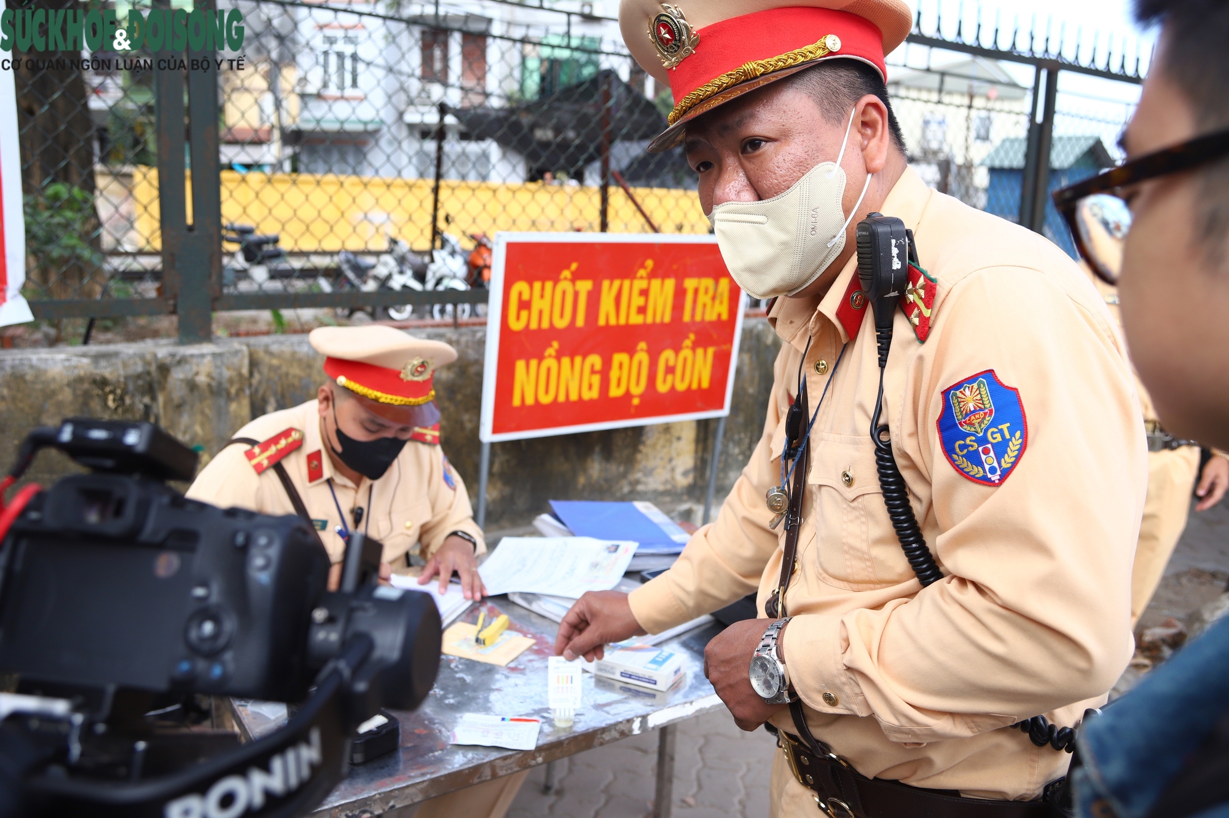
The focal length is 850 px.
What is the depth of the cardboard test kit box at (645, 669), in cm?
191.1
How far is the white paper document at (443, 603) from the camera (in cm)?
229.7
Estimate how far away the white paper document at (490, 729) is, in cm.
168.8
